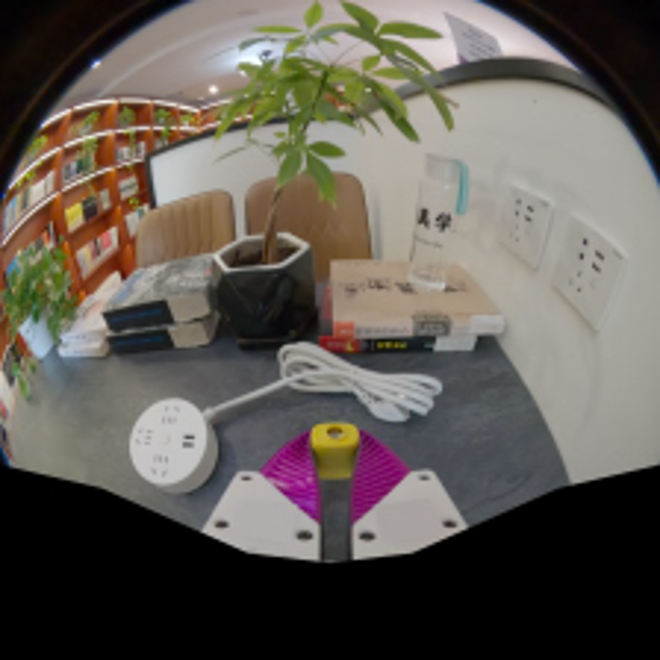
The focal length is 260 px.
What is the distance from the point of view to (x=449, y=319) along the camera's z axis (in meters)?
0.29

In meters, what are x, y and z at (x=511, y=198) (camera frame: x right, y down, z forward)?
(0.235, -0.170, 0.238)

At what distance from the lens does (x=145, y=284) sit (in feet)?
1.06

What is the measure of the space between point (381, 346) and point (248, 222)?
2.170 ft

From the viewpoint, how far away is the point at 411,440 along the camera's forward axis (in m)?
0.23

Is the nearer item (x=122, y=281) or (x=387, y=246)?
(x=387, y=246)

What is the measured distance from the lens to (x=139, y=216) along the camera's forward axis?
2.06 metres

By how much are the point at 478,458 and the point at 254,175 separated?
4.591ft

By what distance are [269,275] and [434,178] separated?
227 mm

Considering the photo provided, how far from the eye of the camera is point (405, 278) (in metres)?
0.37

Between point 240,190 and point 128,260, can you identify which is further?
point 128,260

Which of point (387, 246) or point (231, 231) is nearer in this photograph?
point (231, 231)

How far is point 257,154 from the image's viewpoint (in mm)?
1041

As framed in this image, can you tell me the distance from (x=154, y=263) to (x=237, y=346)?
69.7cm

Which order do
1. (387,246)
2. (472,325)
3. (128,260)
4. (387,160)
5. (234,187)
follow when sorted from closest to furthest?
(472,325), (387,160), (387,246), (234,187), (128,260)

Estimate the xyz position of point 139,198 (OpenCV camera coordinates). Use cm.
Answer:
(-218.2, -149.1, 201.7)

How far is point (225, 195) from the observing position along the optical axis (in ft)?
2.25

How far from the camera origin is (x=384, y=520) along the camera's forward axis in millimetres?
68

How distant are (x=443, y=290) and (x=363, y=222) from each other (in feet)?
1.88

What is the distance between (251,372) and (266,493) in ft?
0.76

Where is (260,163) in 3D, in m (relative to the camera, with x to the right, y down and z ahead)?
(-0.353, -0.839, 1.074)

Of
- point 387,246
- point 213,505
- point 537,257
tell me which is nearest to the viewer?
point 213,505

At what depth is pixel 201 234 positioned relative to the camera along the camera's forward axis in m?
0.73
